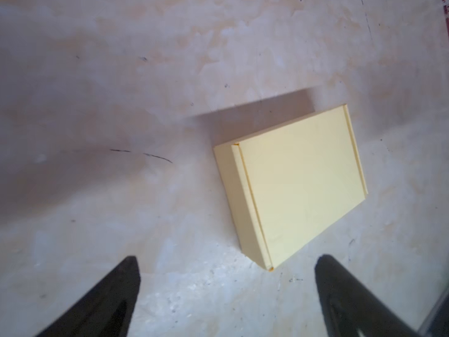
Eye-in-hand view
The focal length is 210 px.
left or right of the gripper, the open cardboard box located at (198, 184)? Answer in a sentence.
I can't tell, because I don't see any open cardboard box.
Point to the box, then give the depth in millimeters.
(297, 188), 189 millimeters
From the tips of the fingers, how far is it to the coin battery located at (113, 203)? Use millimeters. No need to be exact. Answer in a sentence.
I'd need a view that shows the coin battery, and this one doesn't.
